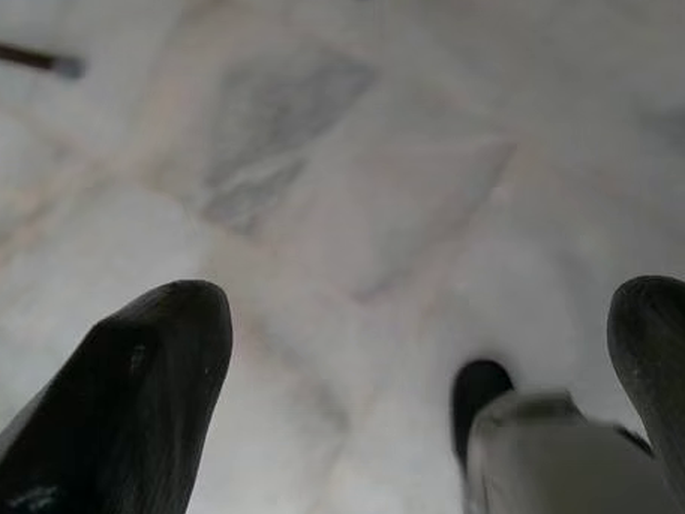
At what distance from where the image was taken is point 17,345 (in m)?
0.752

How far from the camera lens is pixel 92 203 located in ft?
2.504

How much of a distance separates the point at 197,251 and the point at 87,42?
348 mm

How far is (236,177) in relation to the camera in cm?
72.0

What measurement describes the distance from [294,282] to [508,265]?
0.239 metres

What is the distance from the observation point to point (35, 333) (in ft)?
2.458

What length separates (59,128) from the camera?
0.807 meters

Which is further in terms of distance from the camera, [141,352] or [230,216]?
[230,216]

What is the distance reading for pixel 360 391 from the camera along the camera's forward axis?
0.668m

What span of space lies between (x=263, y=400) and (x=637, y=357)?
0.629 meters

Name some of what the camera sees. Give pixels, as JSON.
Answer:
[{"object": "tiled floor", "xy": [388, 155]}]

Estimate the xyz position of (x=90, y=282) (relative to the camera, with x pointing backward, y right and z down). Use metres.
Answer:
(-0.743, -0.301, 0.031)

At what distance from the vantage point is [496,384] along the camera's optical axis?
62.4 cm

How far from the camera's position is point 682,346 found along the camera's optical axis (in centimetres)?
7.8

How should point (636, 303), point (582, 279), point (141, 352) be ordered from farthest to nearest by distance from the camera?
point (582, 279) > point (636, 303) > point (141, 352)

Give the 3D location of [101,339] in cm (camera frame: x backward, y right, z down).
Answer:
(-7.3, -2.8, 1.0)

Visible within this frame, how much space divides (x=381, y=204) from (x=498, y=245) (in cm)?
13.7

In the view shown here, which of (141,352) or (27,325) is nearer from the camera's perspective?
(141,352)
